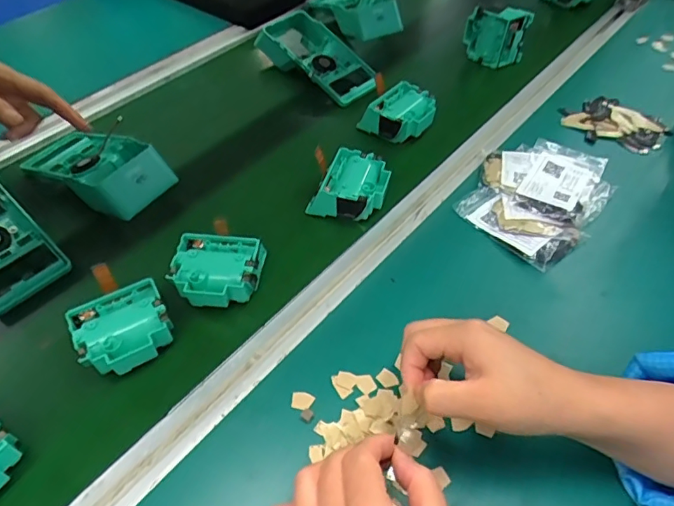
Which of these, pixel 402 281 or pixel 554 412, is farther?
pixel 402 281

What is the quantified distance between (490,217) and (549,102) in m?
0.277

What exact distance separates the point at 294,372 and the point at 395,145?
1.064 feet

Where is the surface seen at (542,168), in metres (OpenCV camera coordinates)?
(0.235, -0.097, 0.577)

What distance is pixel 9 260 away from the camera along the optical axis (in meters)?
0.489

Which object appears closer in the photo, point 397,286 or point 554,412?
point 554,412

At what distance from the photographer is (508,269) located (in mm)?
497

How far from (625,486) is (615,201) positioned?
1.045 ft

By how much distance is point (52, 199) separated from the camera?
0.570 meters

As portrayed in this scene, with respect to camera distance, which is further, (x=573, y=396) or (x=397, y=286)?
(x=397, y=286)

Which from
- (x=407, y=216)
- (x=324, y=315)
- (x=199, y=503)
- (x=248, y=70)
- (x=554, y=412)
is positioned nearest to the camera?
(x=554, y=412)

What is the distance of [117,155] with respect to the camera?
0.573 m

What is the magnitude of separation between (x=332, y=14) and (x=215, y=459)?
65.9 cm

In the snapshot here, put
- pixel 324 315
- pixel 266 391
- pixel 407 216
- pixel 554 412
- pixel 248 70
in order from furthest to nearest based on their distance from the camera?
pixel 248 70
pixel 407 216
pixel 324 315
pixel 266 391
pixel 554 412

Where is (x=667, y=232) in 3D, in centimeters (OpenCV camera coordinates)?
(36.3, -2.2, 55.2)

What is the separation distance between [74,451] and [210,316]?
0.493 feet

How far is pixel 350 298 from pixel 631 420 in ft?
0.796

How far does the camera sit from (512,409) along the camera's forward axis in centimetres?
31.5

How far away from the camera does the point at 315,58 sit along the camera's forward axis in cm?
69.4

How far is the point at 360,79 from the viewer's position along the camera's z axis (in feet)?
2.313

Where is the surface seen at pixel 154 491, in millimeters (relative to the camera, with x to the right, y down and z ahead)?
(-132, 173, 364)

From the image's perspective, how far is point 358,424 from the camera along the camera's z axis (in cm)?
39.3

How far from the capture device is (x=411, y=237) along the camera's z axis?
0.522 m
